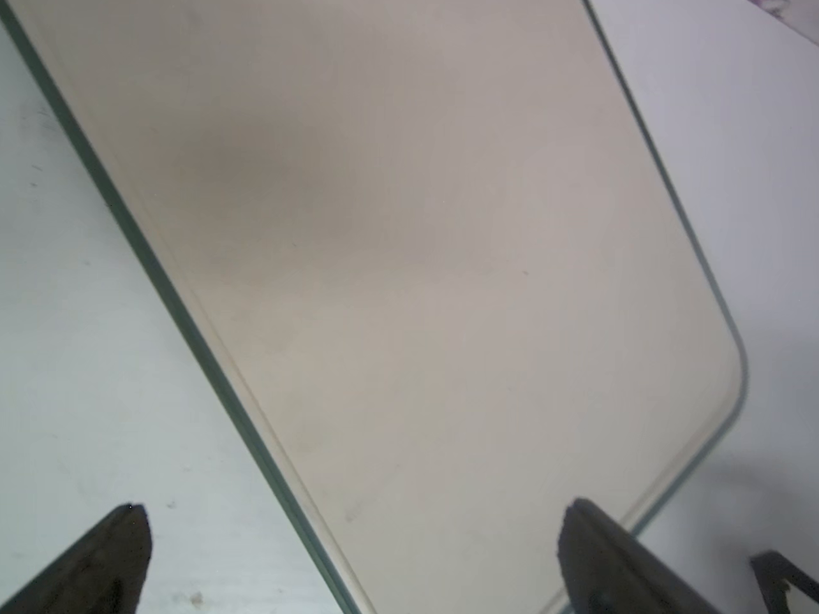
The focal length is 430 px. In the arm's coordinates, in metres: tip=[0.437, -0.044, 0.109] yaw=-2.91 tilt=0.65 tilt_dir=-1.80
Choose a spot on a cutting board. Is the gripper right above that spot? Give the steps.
Cutting board: at (335, 91)
Where the gripper would land: (286, 425)
Offset right in the picture ≈ 0.022 m
Offset up in the picture ≈ 0.148 m
Picture right, in the arm's axes = (cos(yaw), sin(yaw)) = (cos(-2.91), sin(-2.91)) = (-0.973, -0.230)
Picture up, in the arm's axes = (-sin(yaw), cos(yaw)) = (0.230, -0.973)
Move = offset right × picture right + offset up × picture up = 0.022 × (-0.973, -0.230) + 0.148 × (0.230, -0.973) = (0.013, -0.149) m
Target = tip + move = (0.437, -0.044) + (0.013, -0.149) = (0.450, -0.193) m
Length of the move = √(0.013² + (-0.149)²) = 0.150 m
Lined up (within 0.02 m)? 0.150 ≥ 0.02, so no
